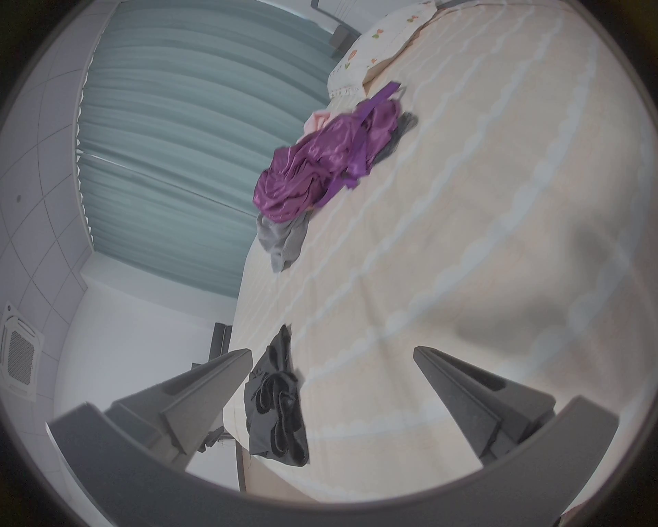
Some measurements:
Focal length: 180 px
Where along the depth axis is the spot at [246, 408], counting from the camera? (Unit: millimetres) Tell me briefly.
I'd say 363 millimetres.
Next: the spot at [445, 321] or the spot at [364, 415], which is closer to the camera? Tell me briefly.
The spot at [445, 321], it seems.
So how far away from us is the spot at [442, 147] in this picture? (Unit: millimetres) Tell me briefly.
148 millimetres or so.
